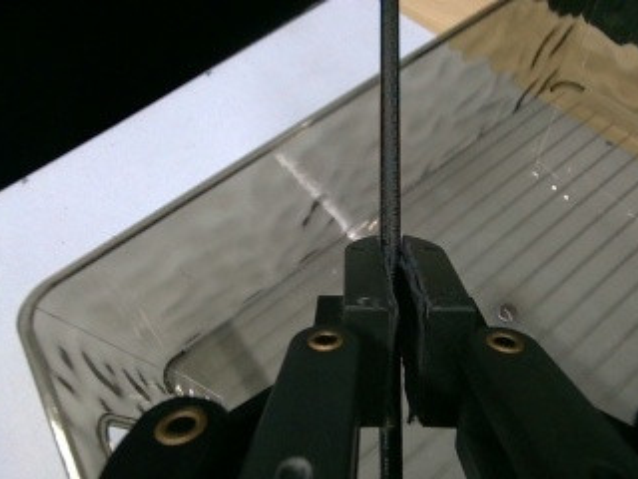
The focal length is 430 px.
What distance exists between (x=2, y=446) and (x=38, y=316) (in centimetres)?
10.2

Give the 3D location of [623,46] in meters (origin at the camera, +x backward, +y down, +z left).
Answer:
(-0.194, -0.091, -0.144)

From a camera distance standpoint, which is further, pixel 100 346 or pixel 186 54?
pixel 186 54

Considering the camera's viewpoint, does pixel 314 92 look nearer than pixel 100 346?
No

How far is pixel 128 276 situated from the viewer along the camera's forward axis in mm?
143

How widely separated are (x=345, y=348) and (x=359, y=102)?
4.14 inches

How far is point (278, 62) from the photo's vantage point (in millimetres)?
275

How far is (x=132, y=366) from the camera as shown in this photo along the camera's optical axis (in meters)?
0.163

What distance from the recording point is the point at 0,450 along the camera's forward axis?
0.604ft

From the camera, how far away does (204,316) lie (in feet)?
0.604

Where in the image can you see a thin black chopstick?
(389,120)

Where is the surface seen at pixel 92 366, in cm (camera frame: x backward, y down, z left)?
(-13.5, 3.8, 6.8)

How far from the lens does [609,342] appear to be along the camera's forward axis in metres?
0.160

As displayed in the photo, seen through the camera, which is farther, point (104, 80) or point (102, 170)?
point (104, 80)

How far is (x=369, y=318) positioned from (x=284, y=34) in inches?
10.31

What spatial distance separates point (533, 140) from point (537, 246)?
0.203ft

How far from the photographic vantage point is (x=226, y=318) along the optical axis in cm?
19.4

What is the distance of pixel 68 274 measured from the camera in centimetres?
12.7
